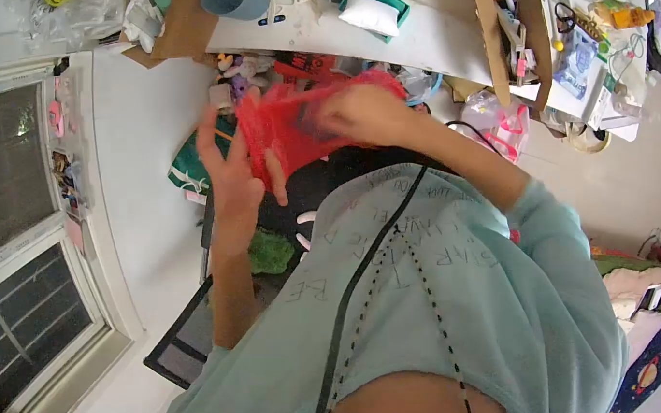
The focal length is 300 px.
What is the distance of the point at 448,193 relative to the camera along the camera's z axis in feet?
1.311

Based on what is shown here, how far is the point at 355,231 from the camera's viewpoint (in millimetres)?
325

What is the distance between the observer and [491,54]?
1.100 ft

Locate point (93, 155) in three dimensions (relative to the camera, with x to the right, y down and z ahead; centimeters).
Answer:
(-66.8, -13.3, 62.9)

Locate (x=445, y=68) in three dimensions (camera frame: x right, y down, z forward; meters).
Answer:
(0.211, -0.245, 0.465)

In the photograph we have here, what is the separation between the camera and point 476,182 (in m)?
0.311

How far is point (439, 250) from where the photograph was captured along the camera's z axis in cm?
24.3

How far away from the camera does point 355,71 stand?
2.984ft

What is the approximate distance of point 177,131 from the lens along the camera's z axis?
903mm

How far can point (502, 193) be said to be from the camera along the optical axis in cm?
30.5

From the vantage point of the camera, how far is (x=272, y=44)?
505 mm

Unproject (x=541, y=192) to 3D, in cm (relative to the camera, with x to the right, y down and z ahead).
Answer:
(24.0, -1.1, 27.5)

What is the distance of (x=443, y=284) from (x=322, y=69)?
93.6 centimetres
